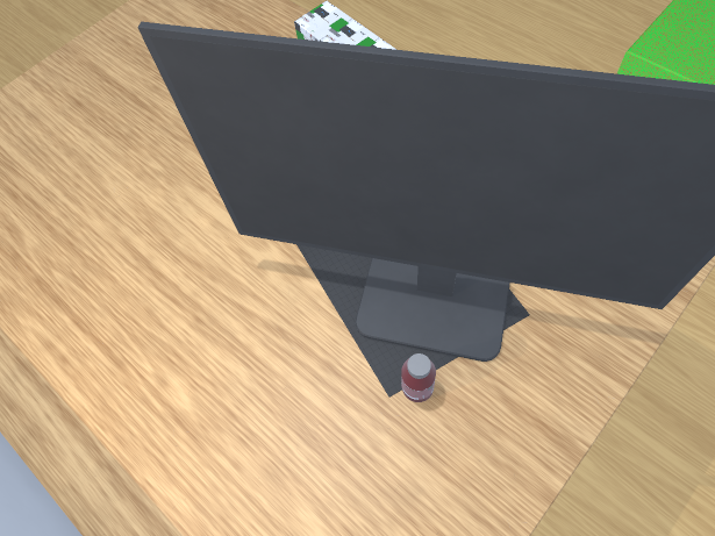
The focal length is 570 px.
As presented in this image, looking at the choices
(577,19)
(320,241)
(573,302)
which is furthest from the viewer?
(577,19)

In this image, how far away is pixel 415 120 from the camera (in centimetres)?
54.2

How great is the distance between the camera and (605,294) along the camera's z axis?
0.740m

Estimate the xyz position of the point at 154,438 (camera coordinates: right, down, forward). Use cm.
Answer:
(-29.2, 24.6, 81.6)

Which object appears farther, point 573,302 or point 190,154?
point 190,154

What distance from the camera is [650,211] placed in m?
0.575

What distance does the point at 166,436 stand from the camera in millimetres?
816

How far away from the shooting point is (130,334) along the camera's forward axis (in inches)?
35.33

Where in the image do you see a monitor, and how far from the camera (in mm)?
[456,173], 597 mm

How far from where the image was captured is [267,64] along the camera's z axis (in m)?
0.525

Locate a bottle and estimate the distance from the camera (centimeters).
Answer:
[417, 378], 73.9 centimeters

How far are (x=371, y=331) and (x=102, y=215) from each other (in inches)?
20.97

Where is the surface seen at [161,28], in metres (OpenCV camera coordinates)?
(-0.179, -0.218, 0.520)

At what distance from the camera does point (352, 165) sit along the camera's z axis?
2.061 feet

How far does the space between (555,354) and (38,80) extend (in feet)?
3.747

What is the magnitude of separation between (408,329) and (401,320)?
18mm

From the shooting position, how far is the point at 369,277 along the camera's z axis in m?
0.902

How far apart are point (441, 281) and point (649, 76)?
1.195 m

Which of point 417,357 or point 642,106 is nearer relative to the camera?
point 642,106
